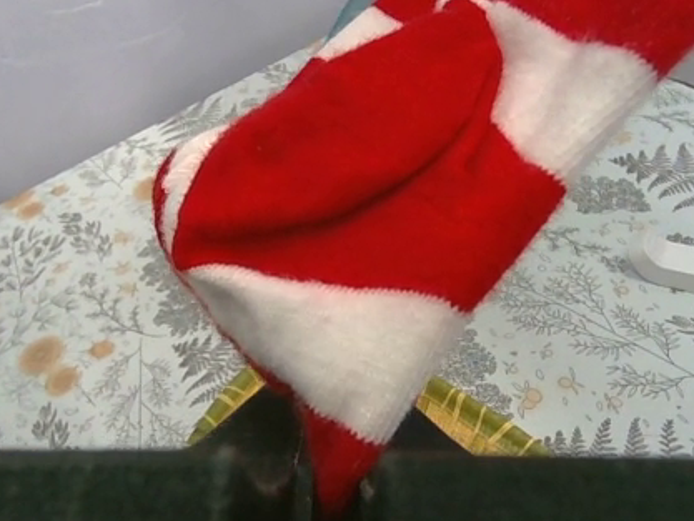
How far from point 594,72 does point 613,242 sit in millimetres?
483

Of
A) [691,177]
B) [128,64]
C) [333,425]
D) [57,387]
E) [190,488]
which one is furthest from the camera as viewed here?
[128,64]

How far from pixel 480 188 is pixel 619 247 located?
0.484 meters

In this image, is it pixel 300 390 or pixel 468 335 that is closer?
pixel 300 390

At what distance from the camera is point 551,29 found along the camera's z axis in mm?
84

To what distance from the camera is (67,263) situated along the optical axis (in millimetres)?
627

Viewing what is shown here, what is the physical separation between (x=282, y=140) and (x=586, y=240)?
0.491m

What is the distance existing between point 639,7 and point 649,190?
0.533m

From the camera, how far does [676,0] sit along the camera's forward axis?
0.250 ft

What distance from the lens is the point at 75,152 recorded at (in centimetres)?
78.7

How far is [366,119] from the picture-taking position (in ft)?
0.281

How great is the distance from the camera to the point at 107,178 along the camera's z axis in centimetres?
71.8

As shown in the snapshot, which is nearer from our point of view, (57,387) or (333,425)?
(333,425)

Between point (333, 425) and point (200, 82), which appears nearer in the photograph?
point (333, 425)

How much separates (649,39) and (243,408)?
7.2 cm

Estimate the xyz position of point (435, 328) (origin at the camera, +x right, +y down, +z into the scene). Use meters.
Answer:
(0.011, 0.009, 0.083)

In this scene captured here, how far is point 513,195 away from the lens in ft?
0.273

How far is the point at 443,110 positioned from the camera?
0.279 ft

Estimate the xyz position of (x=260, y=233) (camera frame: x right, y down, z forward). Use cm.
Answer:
(-1.2, -0.4, 8.7)

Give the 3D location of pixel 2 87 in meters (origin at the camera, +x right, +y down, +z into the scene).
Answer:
(-0.377, -0.189, 0.704)

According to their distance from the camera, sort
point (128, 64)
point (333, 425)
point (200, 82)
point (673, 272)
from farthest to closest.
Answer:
point (200, 82), point (128, 64), point (673, 272), point (333, 425)

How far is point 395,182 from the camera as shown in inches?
3.33
